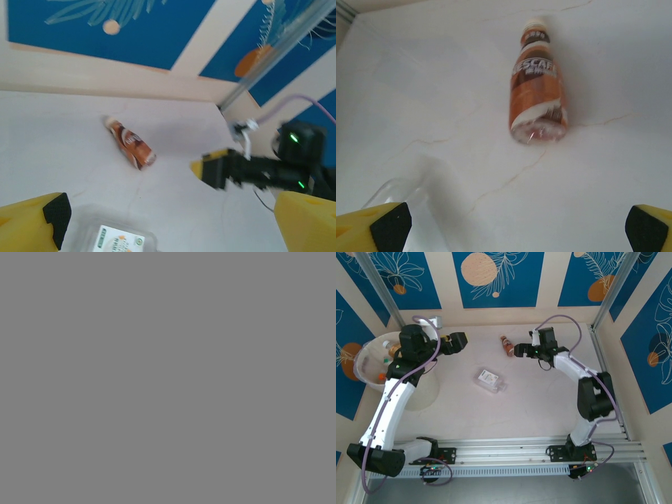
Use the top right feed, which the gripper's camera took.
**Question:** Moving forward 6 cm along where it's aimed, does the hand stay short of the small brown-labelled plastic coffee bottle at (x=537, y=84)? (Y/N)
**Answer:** Y

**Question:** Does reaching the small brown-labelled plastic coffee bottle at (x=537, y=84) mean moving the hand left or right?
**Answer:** Should be right.

